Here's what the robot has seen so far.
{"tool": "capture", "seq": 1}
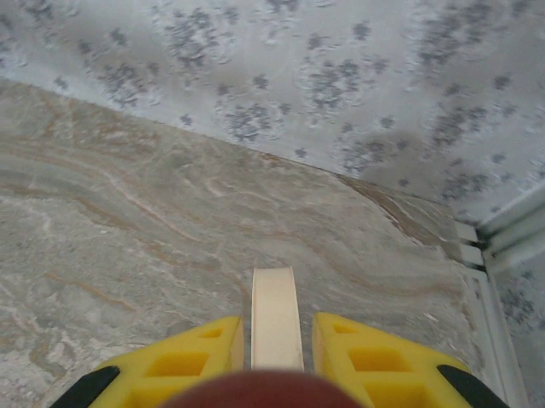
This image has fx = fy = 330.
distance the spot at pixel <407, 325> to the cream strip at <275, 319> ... 23.3 centimetres
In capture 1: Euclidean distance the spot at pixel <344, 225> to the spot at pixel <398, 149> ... 8.9 centimetres
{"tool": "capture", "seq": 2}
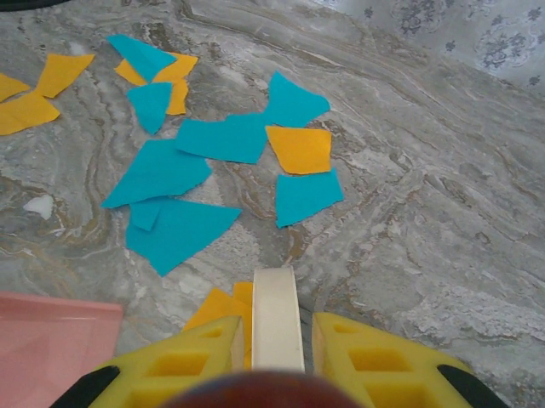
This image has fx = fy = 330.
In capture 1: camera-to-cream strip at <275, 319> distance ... 8.7 centimetres
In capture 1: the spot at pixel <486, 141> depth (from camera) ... 29.6 centimetres
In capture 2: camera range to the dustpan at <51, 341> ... 20.9 centimetres
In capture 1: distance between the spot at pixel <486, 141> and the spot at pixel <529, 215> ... 11.1 centimetres
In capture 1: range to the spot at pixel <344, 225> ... 31.9 centimetres
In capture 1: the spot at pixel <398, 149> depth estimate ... 31.7 centimetres
